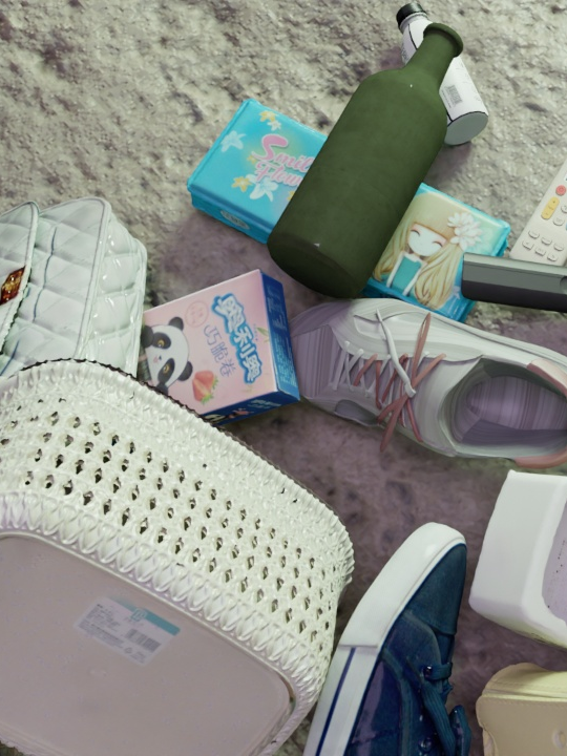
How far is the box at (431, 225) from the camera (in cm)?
71.2
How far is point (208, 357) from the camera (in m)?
0.639
